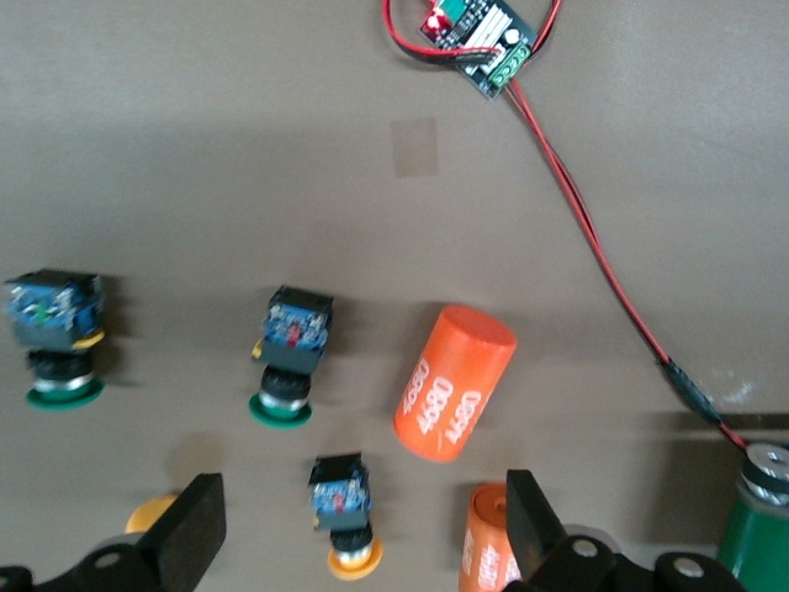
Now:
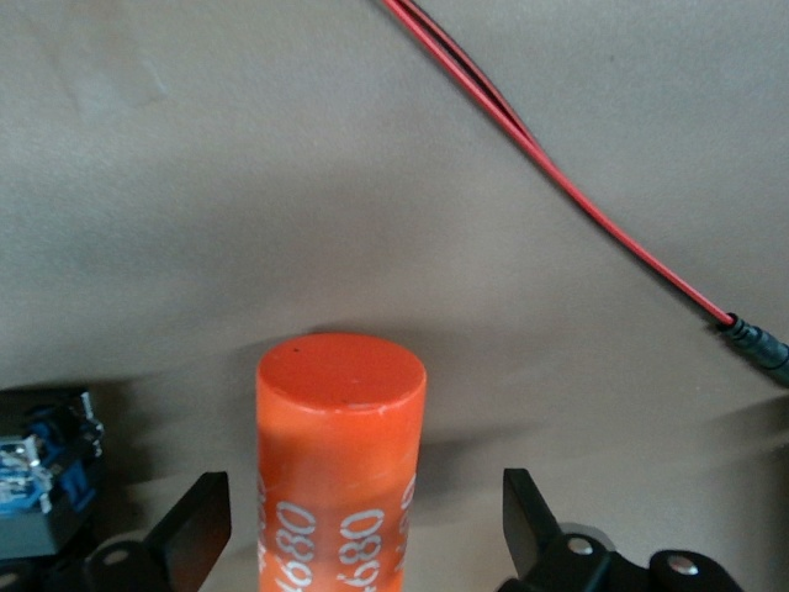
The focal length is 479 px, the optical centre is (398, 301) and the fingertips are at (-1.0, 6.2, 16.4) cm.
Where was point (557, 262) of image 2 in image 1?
[590, 305]
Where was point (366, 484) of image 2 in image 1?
[482, 379]
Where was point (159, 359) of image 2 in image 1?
[377, 294]
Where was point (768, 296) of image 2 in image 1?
[691, 355]
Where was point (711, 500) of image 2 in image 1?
[629, 462]
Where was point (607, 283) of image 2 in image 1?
[611, 323]
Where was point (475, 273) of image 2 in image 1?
[547, 299]
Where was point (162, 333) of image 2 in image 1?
[384, 282]
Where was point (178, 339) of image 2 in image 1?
[390, 287]
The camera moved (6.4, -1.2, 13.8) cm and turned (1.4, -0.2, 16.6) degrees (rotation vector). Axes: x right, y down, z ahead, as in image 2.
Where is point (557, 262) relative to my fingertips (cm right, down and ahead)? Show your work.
In image 1: (590, 305)
Lens distortion: small
Without the rotation = (590, 305) rotated by (-1.4, 0.2, -16.6) degrees = (587, 261)
Parallax in x = 587 - 557 = 30 px
Pixels from centre = 587 - 398 = 189 px
Depth = (focal length * move right - pixels from centre * move ahead) / parallax = (479 * 6.4 - 189 * 13.8) / 30 = (3065.6 - 2608.2) / 30 = 457.4 / 30 = 15.2 cm
Right of the camera = (x - centre x) * depth / focal length = (557 - 398) * 15.2 / 479 = 5.0 cm
Down from the camera = (y - centre y) * depth / focal length = (262 - 301) * 15.2 / 479 = -1.2 cm
Offset = (right, down, depth) - fingertips = (5.0, -1.2, 15.2) - (-1.0, 6.2, 16.4) = (6.0, -7.4, -1.2) cm
Between the fingers? no
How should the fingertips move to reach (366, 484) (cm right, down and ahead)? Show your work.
In image 1: (482, 379)
Lens distortion: small
Without the rotation = (482, 379) rotated by (-1.4, 0.2, -16.6) degrees = (505, 363)
Parallax in x = 505 - 366 = 139 px
Pixels from centre = 505 - 398 = 107 px
Depth = (focal length * move right - pixels from centre * move ahead) / parallax = (479 * 6.4 - 107 * 13.8) / 139 = (3065.6 - 1476.6) / 139 = 1589 / 139 = 11.4 cm
Right of the camera = (x - centre x) * depth / focal length = (366 - 398) * 11.4 / 479 = -0.8 cm
Down from the camera = (y - centre y) * depth / focal length = (484 - 301) * 11.4 / 479 = 4.4 cm
Offset = (right, down, depth) - fingertips = (-0.8, 4.4, 11.4) - (-1.0, 6.2, 16.4) = (0.2, -1.8, -5.0) cm
Between the fingers? no
